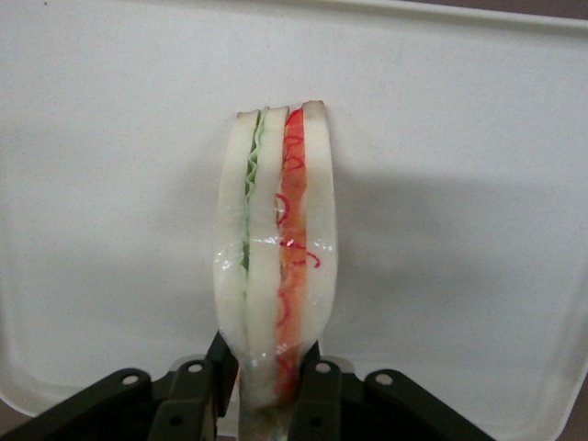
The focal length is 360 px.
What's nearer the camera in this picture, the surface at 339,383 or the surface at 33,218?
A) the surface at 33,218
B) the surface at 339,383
B
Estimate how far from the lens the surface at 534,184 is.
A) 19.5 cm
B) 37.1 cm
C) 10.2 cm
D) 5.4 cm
A
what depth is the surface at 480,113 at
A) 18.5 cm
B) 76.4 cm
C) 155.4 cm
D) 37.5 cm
A
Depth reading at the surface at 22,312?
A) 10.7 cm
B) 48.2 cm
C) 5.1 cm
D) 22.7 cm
D
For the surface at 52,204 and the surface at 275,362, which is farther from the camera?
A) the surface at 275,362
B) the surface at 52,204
B
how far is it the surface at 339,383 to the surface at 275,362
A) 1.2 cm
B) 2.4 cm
B
